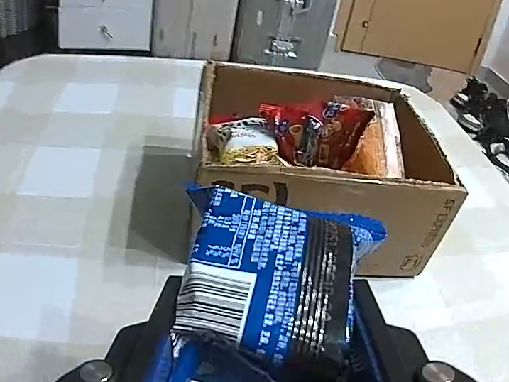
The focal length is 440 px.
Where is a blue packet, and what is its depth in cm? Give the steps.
Location: (270, 274)
Opposite edges: (183, 281), (353, 317)
Apparent size = √((353 - 183)² + (317 - 281)²) = 174 px
True size ≈ 4.1 cm
Distance = focal length × true size / apparent size = 440 × 4.1 / 174 = 10.4 cm
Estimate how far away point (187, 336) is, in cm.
9.2
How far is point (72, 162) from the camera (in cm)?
44.9
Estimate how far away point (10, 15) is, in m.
1.476
